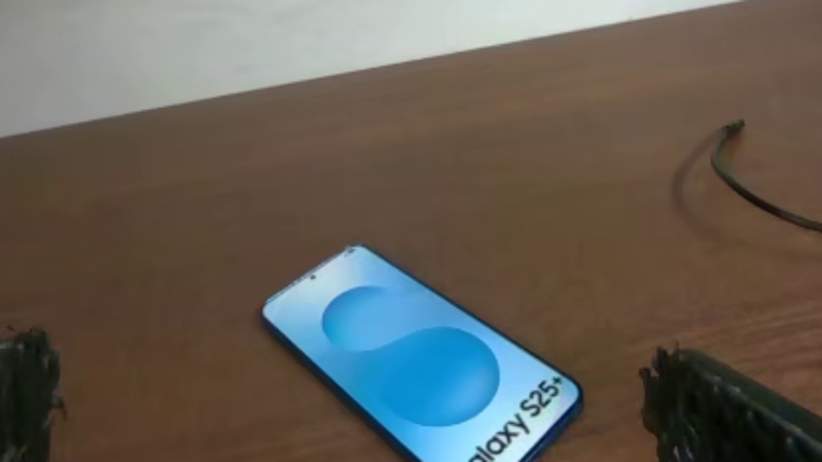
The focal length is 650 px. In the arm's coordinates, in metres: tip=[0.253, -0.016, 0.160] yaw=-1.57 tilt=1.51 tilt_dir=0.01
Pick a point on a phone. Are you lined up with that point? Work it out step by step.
Phone: at (468, 405)
Spot straight below the gripper: below the image
Offset right in the image ≈ 0.019 m
Offset up in the image ≈ 0.123 m
Image right, in the arm's axes = (cos(yaw), sin(yaw)) = (cos(-1.57), sin(-1.57)) = (0.001, -1.000)
Image up, in the arm's axes = (-sin(yaw), cos(yaw)) = (1.000, 0.001)
Move = offset right · image right + offset up · image up = 0.019 · (0.001, -1.000) + 0.123 · (1.000, 0.001) = (0.123, -0.019) m
Target = tip + move = (0.253, -0.016) + (0.123, -0.019) = (0.376, -0.035) m
Distance to move = √(0.123² + (-0.019)²) = 0.124 m
Lined up (within 0.02 m)? 0.124 ≥ 0.02, so no
